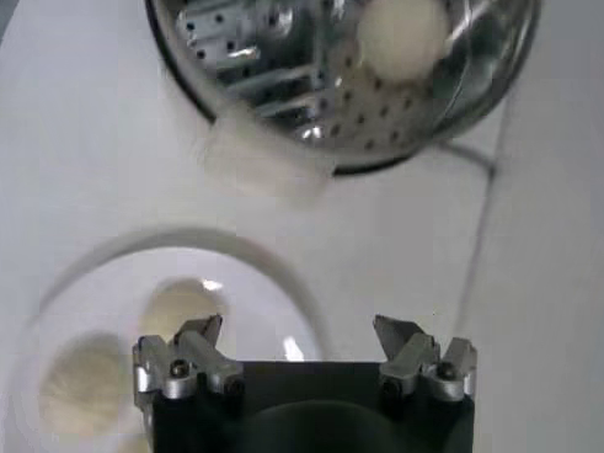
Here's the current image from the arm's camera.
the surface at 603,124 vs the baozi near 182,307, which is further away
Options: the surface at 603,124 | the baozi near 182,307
the surface at 603,124
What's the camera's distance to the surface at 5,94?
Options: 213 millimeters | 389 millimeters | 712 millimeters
389 millimeters
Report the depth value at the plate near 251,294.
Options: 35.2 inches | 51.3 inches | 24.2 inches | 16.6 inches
16.6 inches
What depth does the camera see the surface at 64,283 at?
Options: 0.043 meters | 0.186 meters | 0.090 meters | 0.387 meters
0.387 meters
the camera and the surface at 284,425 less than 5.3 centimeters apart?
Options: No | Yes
No
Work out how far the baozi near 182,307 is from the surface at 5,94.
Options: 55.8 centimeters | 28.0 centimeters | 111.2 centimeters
28.0 centimeters
